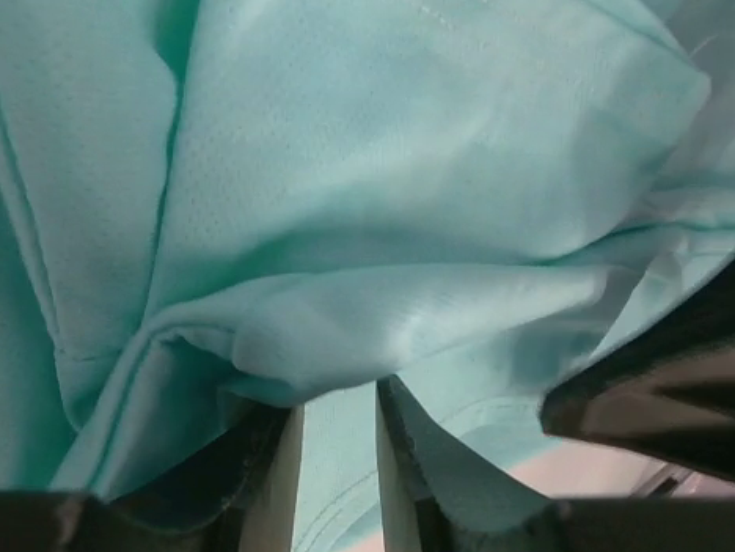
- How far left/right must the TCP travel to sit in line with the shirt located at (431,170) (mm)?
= right 23
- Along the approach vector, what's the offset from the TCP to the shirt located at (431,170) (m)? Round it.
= 0.03
